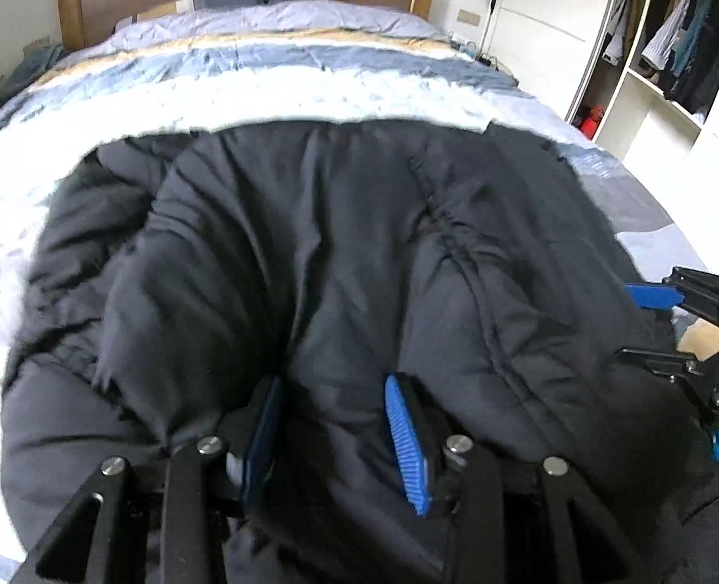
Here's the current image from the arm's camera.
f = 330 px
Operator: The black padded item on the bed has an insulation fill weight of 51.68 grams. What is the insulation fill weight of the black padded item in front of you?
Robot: Its insulation fill weight is 51.68 grams.
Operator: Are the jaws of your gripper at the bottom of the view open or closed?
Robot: They are open.
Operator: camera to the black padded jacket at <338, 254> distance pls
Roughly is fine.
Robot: 14 cm
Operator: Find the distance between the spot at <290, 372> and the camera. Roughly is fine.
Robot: 12 cm
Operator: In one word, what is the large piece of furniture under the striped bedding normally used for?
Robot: Sleeping
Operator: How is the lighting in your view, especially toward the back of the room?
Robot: The scene is lit well enough to see clearly, with the pale bedding toward the back looking very bright.
